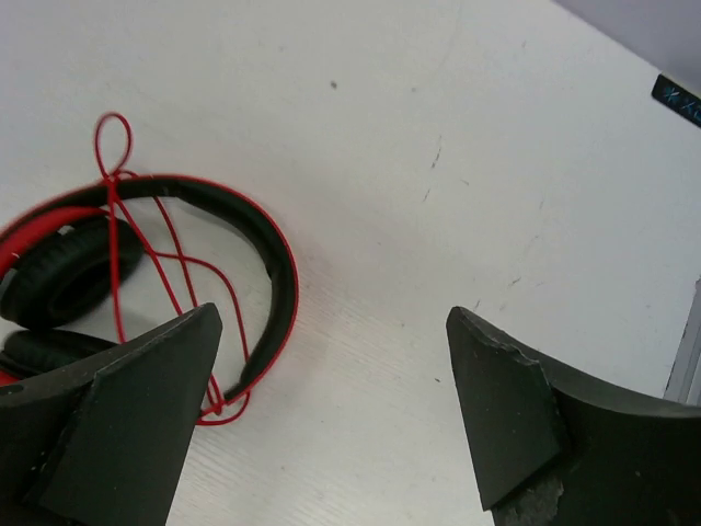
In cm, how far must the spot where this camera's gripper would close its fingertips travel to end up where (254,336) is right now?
19.3

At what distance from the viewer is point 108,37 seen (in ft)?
1.159

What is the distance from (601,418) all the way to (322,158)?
0.328 meters

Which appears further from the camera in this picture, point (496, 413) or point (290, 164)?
point (290, 164)

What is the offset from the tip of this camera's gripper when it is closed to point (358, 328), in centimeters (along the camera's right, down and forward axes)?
(1.3, 3.0, 19.2)

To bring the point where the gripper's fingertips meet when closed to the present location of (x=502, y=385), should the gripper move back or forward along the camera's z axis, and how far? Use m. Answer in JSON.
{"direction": "back", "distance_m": 0.049}

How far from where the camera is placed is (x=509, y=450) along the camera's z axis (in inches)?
3.73

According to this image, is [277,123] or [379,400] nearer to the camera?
[379,400]

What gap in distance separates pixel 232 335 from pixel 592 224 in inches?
13.16

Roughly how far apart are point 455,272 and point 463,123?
14.1 centimetres

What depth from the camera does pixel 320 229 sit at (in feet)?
1.154

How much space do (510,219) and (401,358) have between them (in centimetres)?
16.0

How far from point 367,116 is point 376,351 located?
0.667 feet

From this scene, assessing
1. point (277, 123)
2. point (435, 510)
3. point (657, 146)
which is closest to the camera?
point (435, 510)

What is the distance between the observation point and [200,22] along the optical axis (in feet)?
1.213

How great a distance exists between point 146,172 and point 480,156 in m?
0.286

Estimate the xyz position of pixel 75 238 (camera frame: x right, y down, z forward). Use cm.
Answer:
(-16.5, -1.9, 25.4)

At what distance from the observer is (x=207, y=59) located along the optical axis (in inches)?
14.32

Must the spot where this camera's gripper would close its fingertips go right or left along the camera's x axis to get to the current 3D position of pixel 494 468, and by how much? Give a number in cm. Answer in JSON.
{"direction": "right", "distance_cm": 4.1}

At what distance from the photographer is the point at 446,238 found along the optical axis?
369 mm

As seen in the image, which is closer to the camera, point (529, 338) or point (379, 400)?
point (379, 400)

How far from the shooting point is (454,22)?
1.356ft

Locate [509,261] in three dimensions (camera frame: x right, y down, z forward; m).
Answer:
(0.139, -0.007, 0.374)

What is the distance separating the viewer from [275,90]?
36.9 cm

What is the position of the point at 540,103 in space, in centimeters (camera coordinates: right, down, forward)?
(18.3, -16.0, 41.2)

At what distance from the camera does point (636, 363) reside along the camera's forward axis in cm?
37.6

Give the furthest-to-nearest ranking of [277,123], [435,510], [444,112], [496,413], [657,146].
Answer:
1. [657,146]
2. [444,112]
3. [277,123]
4. [435,510]
5. [496,413]
